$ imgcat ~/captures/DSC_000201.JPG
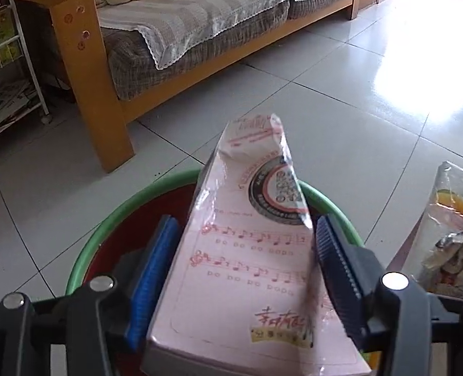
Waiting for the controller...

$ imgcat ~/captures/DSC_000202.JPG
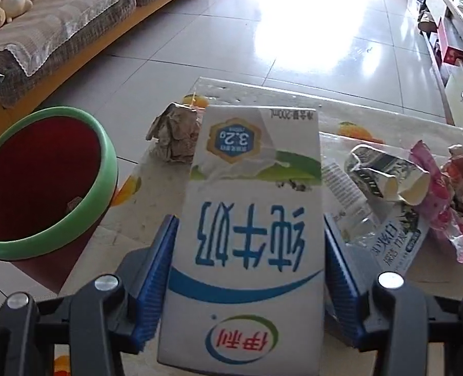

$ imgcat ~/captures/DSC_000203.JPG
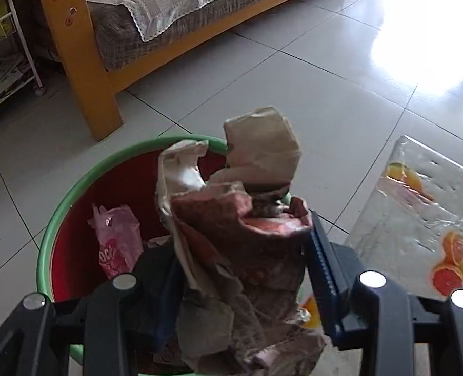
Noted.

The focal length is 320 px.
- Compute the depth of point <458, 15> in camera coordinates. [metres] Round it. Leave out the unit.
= 1.56
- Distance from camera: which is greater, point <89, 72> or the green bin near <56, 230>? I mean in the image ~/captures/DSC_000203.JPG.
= point <89, 72>
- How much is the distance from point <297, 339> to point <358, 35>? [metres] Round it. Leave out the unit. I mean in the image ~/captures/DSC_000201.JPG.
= 1.92
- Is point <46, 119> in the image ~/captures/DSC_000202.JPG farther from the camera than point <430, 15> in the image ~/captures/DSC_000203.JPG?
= no
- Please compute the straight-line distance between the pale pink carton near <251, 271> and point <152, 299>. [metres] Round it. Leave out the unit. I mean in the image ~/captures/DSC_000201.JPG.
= 0.03
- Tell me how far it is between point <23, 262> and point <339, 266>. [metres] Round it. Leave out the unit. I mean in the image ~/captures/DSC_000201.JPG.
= 0.90
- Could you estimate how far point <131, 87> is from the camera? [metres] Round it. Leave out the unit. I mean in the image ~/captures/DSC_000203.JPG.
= 1.11
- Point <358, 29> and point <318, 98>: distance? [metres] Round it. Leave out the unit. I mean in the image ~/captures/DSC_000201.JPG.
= 0.93
